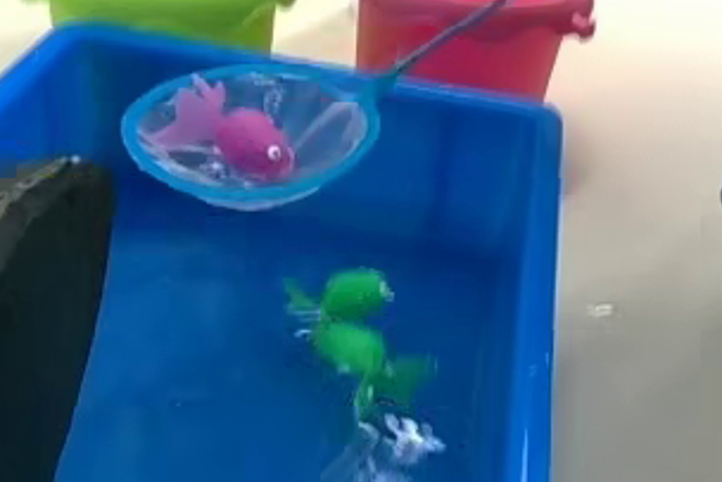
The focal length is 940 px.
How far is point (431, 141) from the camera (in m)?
0.33
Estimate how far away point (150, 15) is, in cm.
37.1
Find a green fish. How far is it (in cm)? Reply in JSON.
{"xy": [352, 347], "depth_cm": 29.7}
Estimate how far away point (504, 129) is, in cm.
31.6
